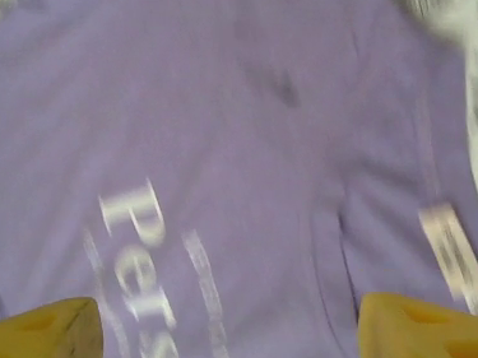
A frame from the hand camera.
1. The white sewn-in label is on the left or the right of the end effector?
right
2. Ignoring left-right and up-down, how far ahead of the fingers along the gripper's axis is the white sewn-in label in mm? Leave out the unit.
122
